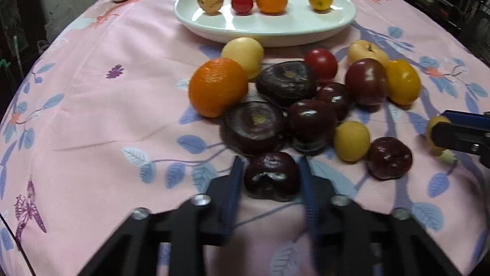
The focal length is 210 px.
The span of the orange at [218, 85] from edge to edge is 43 millimeters.
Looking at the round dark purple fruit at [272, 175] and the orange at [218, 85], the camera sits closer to the round dark purple fruit.
